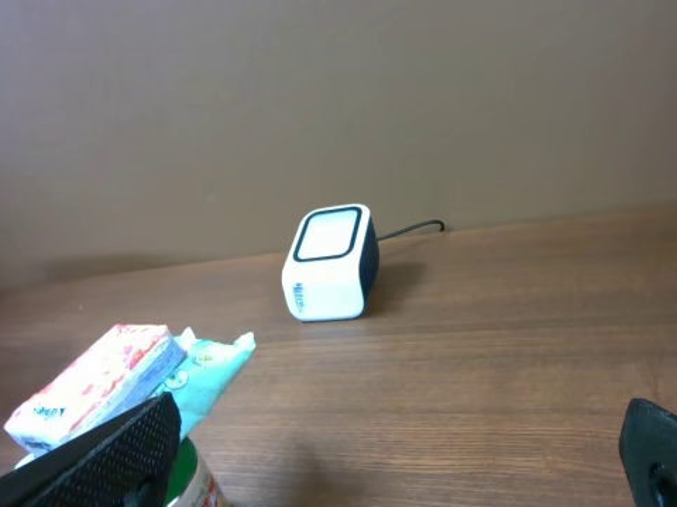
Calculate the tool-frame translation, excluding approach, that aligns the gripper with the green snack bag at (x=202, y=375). left 0.11 m, down 0.10 m
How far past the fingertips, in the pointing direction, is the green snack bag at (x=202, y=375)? 0.13 m
